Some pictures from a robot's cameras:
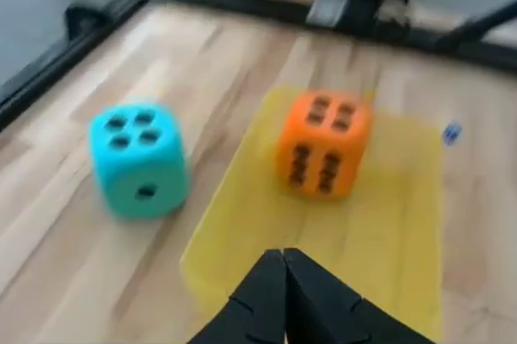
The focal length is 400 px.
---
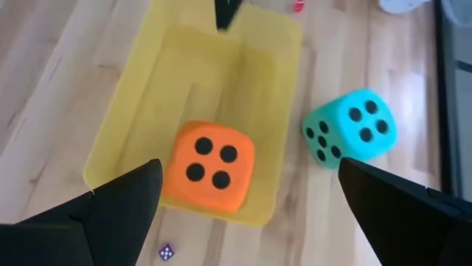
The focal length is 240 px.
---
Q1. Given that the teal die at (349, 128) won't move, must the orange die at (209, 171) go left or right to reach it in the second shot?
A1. Right.

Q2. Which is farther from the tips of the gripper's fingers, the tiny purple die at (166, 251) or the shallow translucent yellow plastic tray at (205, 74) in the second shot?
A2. The shallow translucent yellow plastic tray.

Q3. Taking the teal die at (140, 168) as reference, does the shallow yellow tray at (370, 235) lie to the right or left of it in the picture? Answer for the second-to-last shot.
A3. Right.

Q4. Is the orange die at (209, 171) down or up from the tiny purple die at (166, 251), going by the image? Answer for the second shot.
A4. Up.

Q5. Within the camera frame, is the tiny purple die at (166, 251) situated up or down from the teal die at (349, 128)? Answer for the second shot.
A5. Down.

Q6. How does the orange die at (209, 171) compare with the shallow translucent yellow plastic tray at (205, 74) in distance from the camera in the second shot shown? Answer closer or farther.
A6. Closer.

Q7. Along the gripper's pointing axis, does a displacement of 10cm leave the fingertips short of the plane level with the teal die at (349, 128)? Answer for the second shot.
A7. Yes.

